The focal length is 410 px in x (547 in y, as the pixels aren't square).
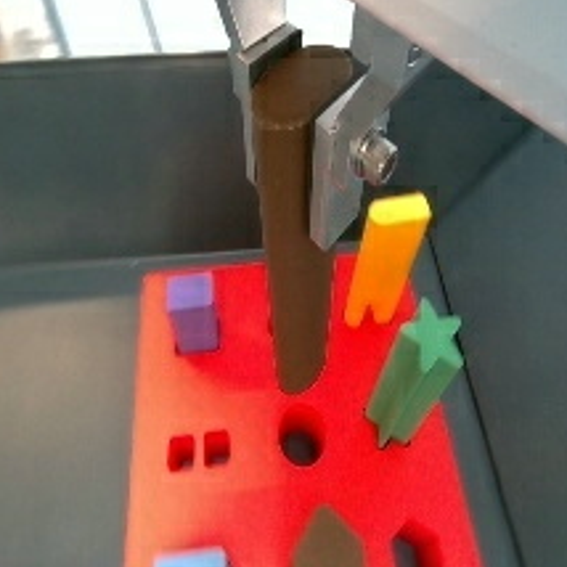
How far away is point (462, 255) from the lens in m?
0.41

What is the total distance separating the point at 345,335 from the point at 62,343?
0.26 meters

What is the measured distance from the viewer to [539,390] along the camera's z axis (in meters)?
0.33

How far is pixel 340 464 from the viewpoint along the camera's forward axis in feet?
0.97

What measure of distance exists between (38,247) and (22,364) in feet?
0.29

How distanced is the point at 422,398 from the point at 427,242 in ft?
0.74

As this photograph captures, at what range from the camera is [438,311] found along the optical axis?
0.41 metres

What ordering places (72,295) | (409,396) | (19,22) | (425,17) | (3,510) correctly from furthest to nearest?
(72,295) → (19,22) → (3,510) → (409,396) → (425,17)

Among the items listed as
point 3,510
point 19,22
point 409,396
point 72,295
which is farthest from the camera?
point 72,295

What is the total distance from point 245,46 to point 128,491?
0.29m

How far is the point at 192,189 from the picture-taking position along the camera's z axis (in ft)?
1.27

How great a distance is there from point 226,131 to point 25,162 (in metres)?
0.17

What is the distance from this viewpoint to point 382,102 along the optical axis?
0.358 ft

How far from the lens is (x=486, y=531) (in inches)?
12.93

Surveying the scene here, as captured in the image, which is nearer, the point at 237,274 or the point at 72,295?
the point at 237,274

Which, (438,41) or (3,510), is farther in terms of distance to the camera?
(3,510)

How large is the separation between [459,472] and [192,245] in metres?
0.29

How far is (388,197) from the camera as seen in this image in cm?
41.7

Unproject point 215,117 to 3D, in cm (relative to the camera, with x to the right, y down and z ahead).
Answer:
(-5.9, -10.8, 35.6)

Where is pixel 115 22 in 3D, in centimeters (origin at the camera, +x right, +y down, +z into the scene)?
(-15.5, -18.1, 37.3)

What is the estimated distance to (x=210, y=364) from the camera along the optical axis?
1.061 feet

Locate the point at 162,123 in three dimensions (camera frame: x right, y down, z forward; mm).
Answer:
(-104, -104, 352)

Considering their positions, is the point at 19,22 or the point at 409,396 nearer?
the point at 409,396
